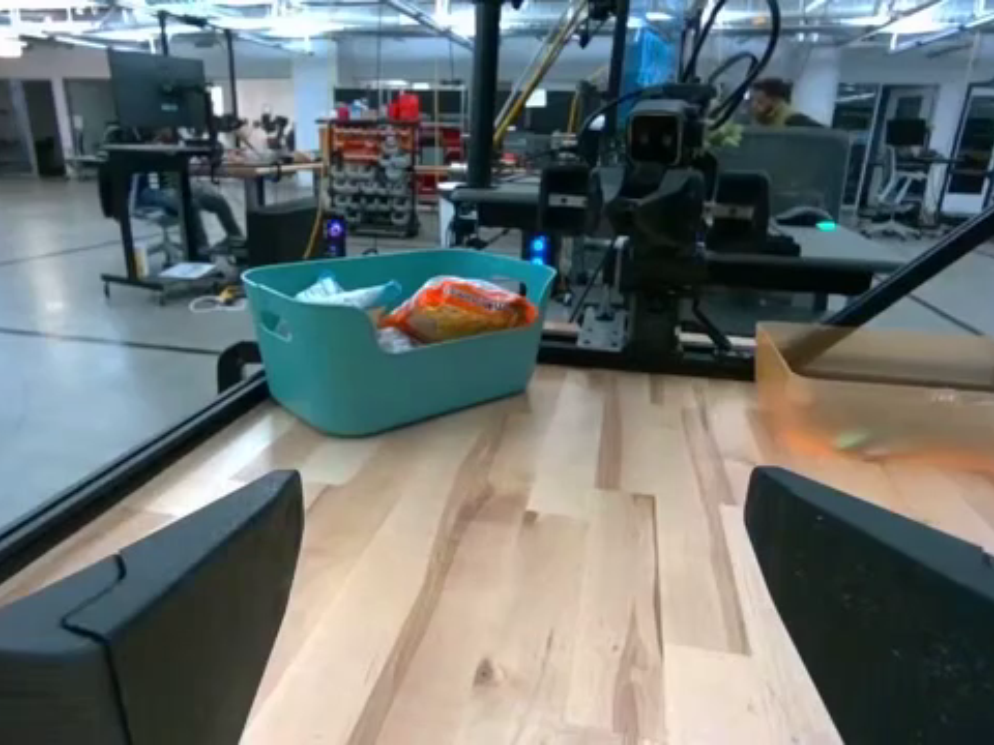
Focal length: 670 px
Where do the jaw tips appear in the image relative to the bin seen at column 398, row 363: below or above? Below.
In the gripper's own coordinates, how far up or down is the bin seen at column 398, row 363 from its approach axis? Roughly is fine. Down 12 cm.
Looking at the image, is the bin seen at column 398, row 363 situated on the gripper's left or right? Left.
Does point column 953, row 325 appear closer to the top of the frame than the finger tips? Yes.
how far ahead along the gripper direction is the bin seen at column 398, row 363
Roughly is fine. 42 cm.
